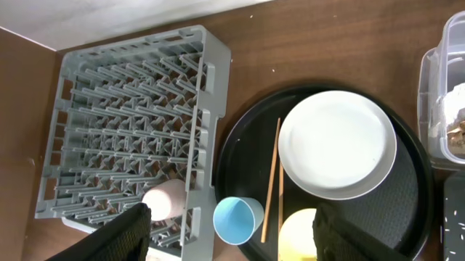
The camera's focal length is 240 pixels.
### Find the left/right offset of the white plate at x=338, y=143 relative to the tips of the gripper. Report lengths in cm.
18.8 cm right

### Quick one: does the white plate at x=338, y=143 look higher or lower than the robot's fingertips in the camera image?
Higher

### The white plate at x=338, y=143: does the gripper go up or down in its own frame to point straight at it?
Down

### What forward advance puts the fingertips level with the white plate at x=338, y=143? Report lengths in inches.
About 11.7 in

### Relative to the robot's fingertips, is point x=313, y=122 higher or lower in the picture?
Higher

